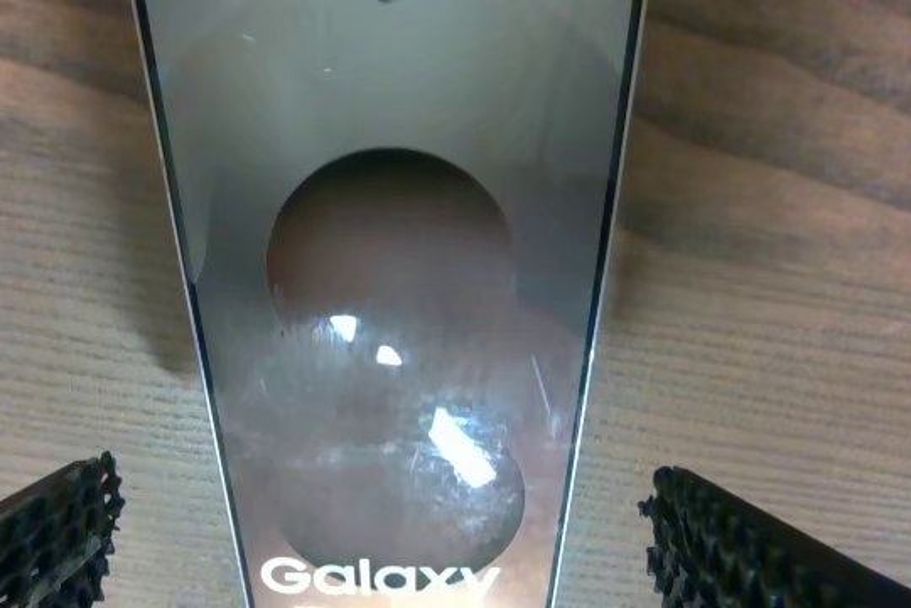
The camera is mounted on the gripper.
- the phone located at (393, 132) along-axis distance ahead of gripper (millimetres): 21
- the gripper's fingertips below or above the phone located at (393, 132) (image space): below
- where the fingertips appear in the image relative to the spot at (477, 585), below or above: above
